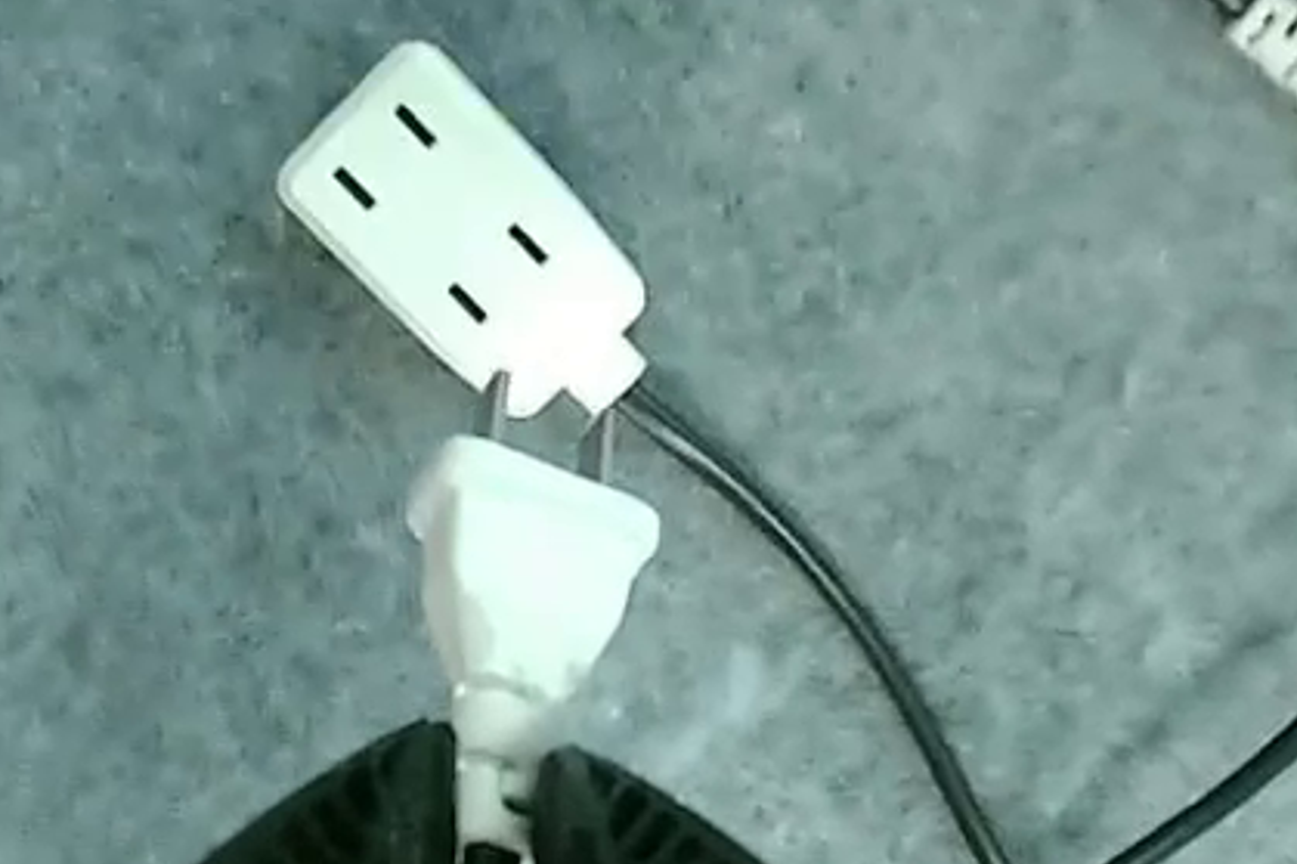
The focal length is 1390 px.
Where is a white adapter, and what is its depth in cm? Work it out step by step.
Position in the image: (416, 184)
Edge pixels: (341, 105), (623, 388)
Size in the image = √((623 - 341)² + (388 - 105)²) = 400 px
Actual size ≈ 5.6 cm
Depth = focal length · actual size / size in the image = 1390 · 5.6 / 400 = 19.5 cm
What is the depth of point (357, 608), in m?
0.222
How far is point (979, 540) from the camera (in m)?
0.223
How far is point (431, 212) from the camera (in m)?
0.190
